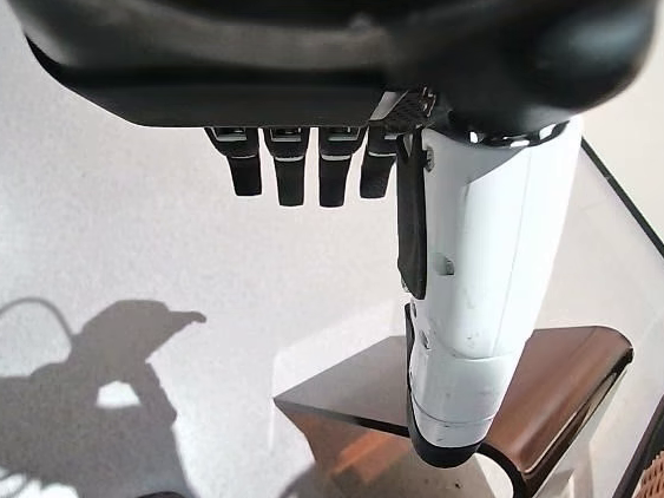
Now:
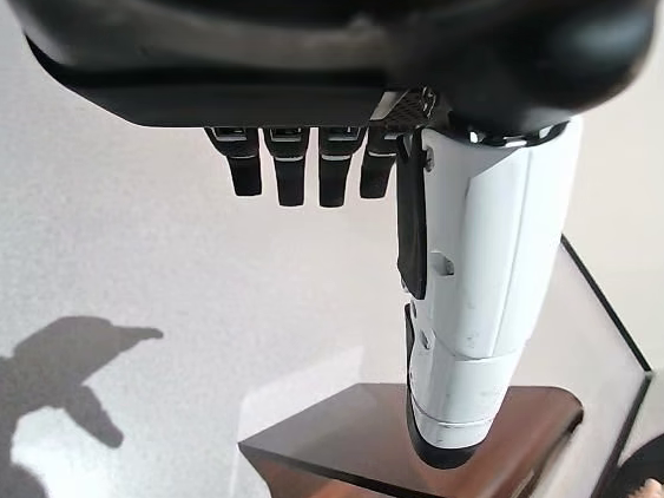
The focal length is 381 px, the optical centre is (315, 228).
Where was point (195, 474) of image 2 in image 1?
[234, 428]
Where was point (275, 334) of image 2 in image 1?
[302, 293]
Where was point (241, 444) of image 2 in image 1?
[276, 399]
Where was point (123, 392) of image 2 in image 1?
[157, 355]
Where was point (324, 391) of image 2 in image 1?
[356, 345]
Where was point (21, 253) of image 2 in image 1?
[45, 230]
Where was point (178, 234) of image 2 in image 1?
[196, 200]
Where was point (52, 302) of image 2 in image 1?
[80, 275]
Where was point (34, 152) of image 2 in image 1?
[45, 131]
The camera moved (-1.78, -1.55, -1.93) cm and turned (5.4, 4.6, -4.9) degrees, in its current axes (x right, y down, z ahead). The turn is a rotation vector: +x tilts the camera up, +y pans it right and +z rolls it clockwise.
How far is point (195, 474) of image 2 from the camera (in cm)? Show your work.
Same point in image 1: (234, 428)
Lens distortion: small
Corrected for the turn = (234, 428) rotated by (-5.4, -4.6, 4.9) degrees = (176, 472)
Shift in x = 176 - 195 = -19 px
Pixels from centre = 176 - 315 = -139 px
Depth = (focal length × move right - pixels from centre × move ahead) / shift = (381 × (-1.78) - (-139) × (-1.93)) / (-19) = (-678.18 - 268.27) / (-19) = -946.45 / (-19) = 49.8 cm
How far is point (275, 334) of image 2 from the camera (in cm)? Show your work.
Same point in image 1: (302, 293)
Lens distortion: small
Corrected for the turn = (302, 293) rotated by (-5.4, -4.6, 4.9) degrees = (263, 328)
Shift in x = 263 - 275 = -12 px
Pixels from centre = 263 - 315 = -52 px
Depth = (focal length × move right - pixels from centre × move ahead) / shift = (381 × (-1.78) - (-52) × (-1.93)) / (-12) = (-678.18 - 100.36) / (-12) = -778.54 / (-12) = 64.9 cm
